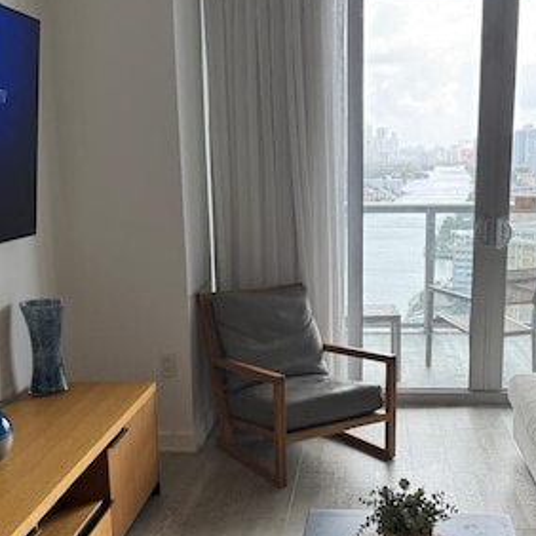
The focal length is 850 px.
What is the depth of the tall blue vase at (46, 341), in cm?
327.3
